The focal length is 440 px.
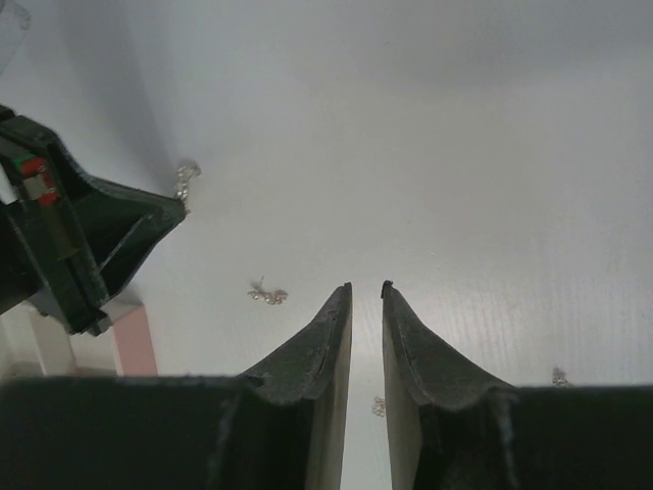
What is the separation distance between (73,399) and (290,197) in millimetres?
238

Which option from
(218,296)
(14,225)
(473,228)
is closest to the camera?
(14,225)

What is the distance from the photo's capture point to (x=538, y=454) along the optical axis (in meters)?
0.028

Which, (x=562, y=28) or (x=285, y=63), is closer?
(x=562, y=28)

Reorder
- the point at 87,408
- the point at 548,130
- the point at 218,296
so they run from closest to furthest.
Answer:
1. the point at 87,408
2. the point at 548,130
3. the point at 218,296

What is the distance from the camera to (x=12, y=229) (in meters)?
0.179

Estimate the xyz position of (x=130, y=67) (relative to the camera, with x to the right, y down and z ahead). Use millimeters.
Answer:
(-120, -110, 284)

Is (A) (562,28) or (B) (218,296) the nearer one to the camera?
(A) (562,28)

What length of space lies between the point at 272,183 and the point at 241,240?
0.047 metres

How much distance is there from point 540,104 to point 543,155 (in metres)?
0.024

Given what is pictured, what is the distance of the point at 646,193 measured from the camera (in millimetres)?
192

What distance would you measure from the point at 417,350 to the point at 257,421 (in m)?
0.056

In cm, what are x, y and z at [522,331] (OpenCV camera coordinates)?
(11.1, 4.9, 23.7)

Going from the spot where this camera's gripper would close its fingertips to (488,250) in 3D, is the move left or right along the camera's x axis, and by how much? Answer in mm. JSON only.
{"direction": "right", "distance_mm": 74}

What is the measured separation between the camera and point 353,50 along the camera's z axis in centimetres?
22.6

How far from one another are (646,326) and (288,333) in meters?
0.213

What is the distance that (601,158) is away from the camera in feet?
0.641

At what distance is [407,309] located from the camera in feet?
0.389

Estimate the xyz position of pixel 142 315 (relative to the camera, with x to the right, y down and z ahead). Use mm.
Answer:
(-139, 54, 349)

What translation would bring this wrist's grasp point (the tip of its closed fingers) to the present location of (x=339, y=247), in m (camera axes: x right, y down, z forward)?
(-0.005, -0.015, 0.118)

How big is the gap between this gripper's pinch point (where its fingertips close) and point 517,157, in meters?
0.119

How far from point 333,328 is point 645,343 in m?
0.201

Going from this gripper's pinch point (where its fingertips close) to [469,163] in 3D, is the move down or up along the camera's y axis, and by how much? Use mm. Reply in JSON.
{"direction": "up", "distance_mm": 59}

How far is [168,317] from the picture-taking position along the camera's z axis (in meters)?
0.343

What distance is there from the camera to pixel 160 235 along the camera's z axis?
0.282 m

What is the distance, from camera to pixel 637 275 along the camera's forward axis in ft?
0.672
